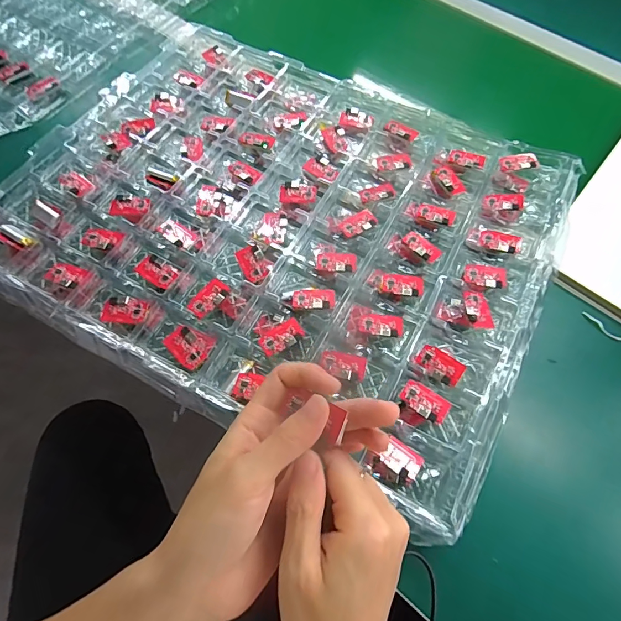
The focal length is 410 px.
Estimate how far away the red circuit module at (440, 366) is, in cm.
31.9
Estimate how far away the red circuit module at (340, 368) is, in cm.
32.4
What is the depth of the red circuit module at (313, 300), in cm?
35.0
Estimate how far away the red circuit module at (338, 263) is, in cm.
36.8
